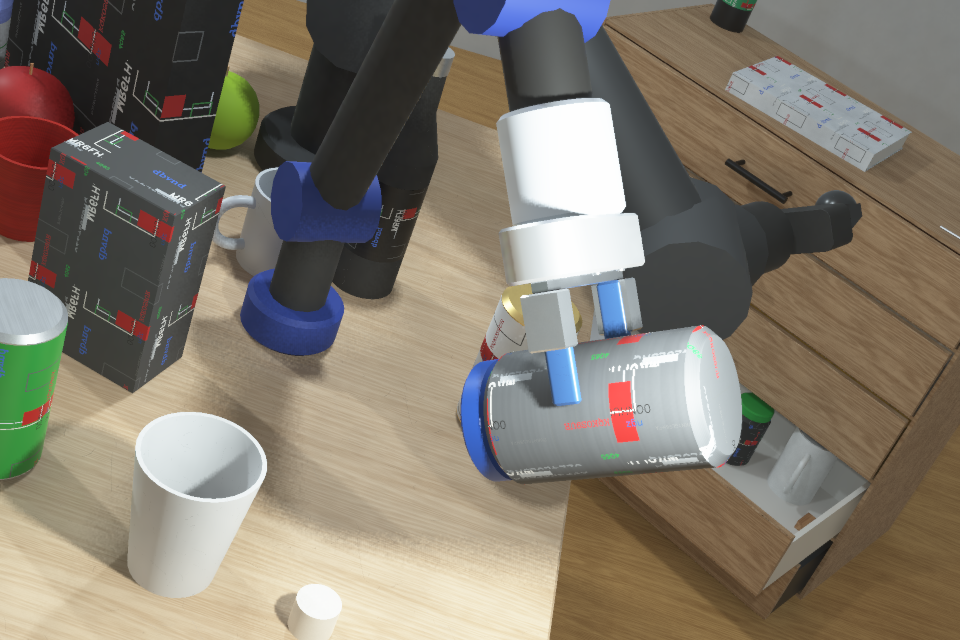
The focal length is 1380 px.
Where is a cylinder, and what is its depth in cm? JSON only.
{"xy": [314, 613], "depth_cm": 86.9}
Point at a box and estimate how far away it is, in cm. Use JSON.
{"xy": [124, 250], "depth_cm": 96.1}
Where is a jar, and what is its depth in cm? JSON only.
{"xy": [616, 415], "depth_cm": 72.7}
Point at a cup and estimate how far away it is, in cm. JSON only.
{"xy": [23, 179], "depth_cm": 107.8}
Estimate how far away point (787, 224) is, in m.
1.231
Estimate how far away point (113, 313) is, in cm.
99.0
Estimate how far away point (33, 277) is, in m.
1.007
